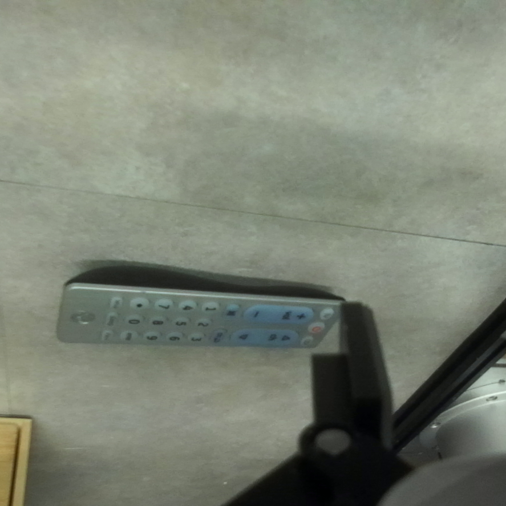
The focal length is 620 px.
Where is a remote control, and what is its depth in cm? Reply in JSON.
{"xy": [130, 304], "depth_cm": 30.3}
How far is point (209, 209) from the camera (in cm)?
29.5
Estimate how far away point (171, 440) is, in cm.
50.3
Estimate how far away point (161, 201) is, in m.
0.286
